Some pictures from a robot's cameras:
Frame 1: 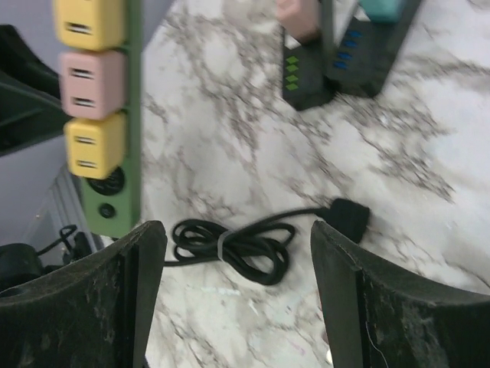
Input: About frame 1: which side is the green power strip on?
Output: Left
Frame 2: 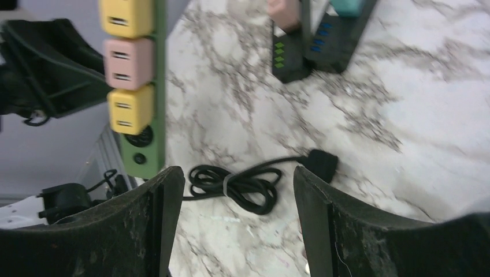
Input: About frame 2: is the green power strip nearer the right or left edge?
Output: Left
